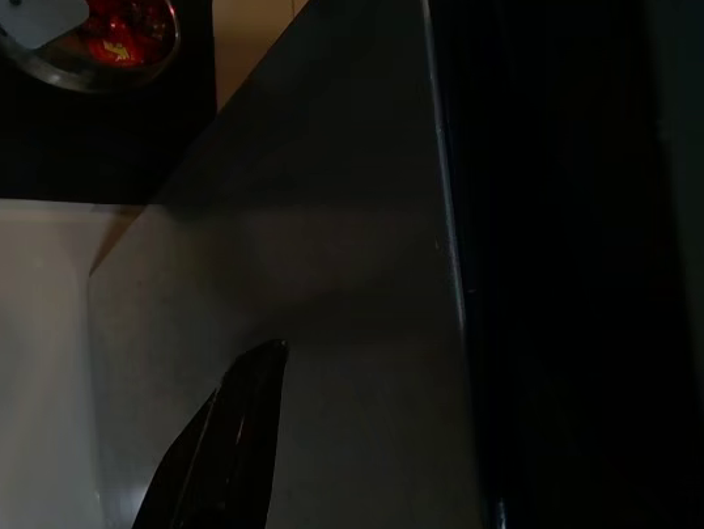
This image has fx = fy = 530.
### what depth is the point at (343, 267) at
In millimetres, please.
139 mm

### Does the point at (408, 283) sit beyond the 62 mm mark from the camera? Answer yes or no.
yes

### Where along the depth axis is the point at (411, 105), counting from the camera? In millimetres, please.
124 mm

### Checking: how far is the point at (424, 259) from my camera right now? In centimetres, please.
11.6 cm

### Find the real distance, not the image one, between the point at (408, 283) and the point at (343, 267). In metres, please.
0.025 m

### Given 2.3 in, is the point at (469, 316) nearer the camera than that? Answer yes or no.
no

